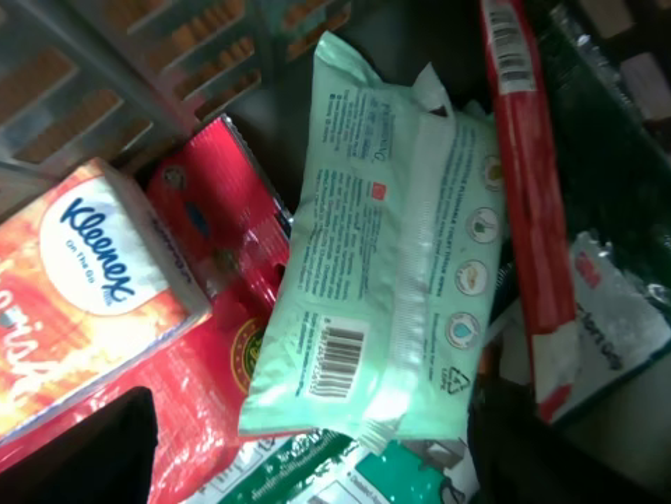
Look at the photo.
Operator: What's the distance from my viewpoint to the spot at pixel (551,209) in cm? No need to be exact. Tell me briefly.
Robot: That's 16 cm.
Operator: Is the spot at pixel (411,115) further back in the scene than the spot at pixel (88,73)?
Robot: Yes.
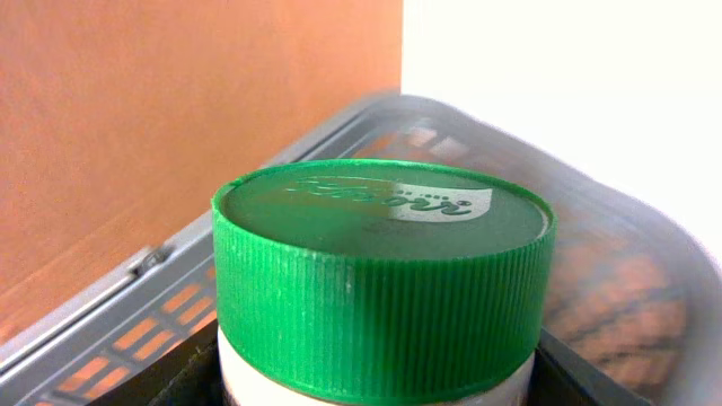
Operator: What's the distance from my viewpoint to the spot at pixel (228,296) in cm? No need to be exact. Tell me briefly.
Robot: That's 7 cm.
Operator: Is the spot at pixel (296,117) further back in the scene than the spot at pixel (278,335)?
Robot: Yes.
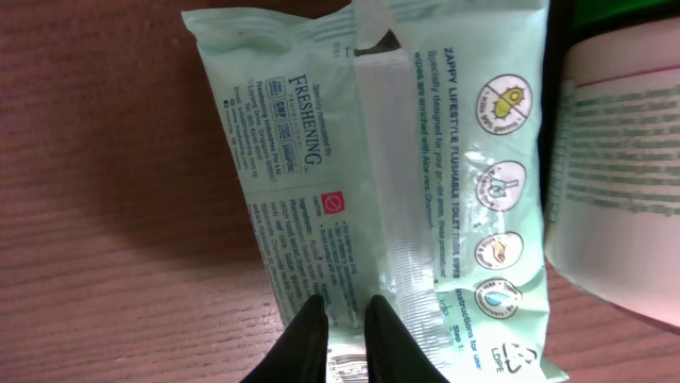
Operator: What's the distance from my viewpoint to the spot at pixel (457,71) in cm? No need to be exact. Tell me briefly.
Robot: That's 8 cm.
